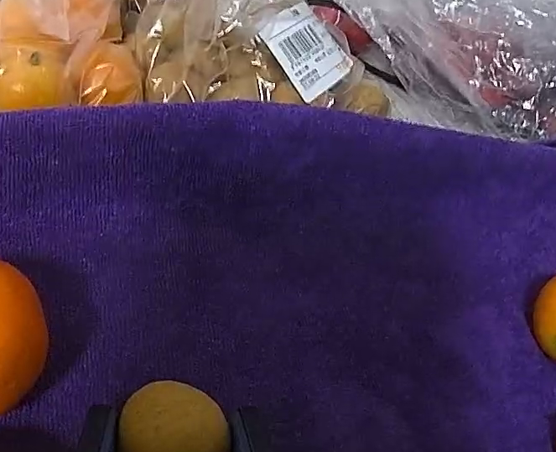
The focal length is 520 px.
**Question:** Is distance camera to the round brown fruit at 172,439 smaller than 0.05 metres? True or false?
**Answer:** False

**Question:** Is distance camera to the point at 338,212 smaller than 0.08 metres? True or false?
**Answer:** False

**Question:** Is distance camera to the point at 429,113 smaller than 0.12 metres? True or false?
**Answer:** False

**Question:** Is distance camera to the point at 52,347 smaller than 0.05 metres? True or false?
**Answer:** False

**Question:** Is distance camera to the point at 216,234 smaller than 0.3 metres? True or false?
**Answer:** True

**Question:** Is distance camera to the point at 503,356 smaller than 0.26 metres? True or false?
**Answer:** True

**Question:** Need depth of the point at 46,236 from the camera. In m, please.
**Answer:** ~0.141 metres

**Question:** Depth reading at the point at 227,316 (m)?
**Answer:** ~0.149 metres

